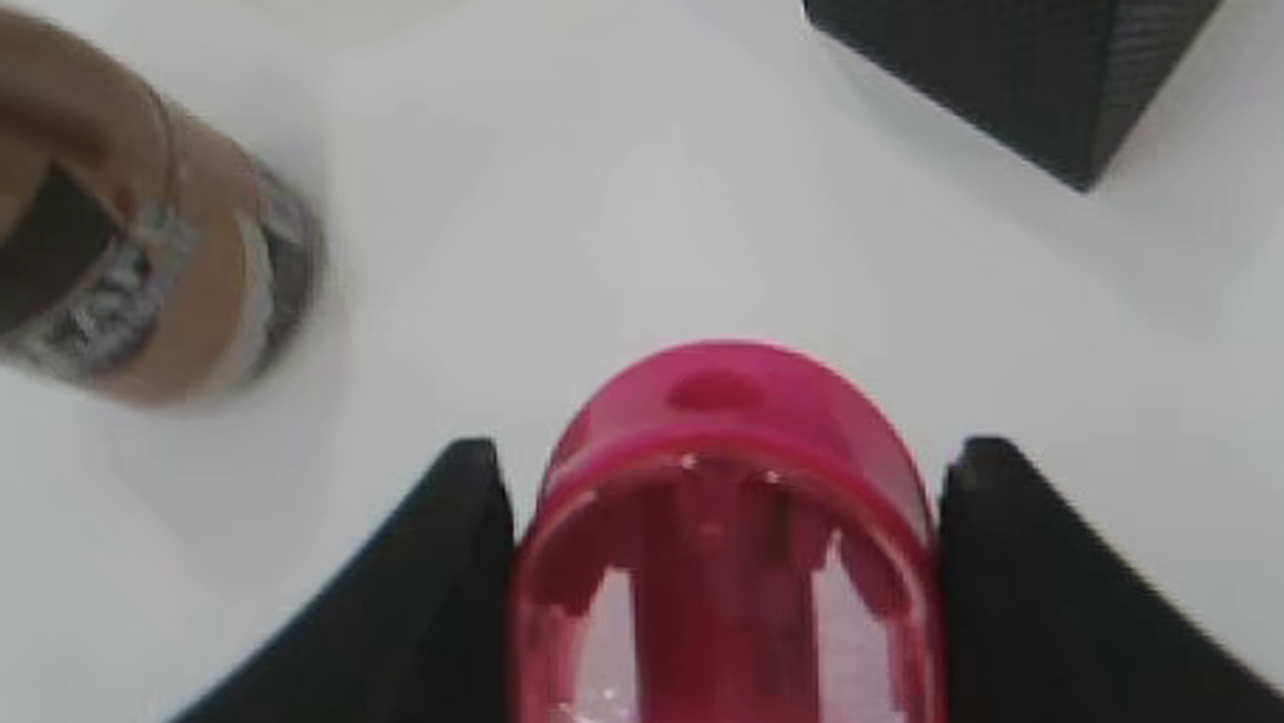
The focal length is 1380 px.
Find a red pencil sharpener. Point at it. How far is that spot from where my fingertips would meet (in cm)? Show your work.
Where the fingertips would meet: at (721, 481), depth ≈ 12.1 cm
Red pencil sharpener: at (723, 617), depth ≈ 10.2 cm
Forward = object depth − fingertip depth = 10.2 − 12.1 = -1.9 cm
Right of the fingertips ≈ 0.0 cm
Down from the fingertips ≈ 0.6 cm
Straight-line distance = √(forward² + right² + down²) = √((-1.9)² + 0.0² + 0.6²) = 2.0 cm
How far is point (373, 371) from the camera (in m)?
0.294
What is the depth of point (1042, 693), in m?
0.086
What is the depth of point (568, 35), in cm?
31.0
